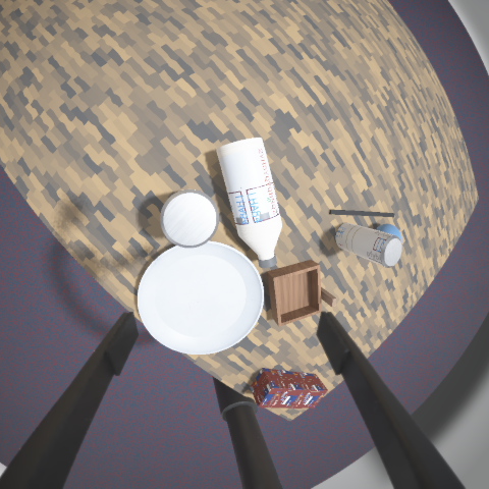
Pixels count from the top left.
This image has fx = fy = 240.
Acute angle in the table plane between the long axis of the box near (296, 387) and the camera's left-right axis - 24 deg
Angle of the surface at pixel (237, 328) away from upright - 57 deg
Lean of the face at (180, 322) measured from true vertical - 90 deg
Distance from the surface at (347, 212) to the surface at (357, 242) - 0.08 m
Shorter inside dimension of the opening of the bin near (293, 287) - 0.08 m
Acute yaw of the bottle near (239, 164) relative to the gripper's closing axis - 75 deg
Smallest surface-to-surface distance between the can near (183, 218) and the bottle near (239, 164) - 0.03 m
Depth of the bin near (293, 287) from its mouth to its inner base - 0.03 m
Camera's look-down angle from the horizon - 70 deg
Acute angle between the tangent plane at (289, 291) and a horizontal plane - 0 deg
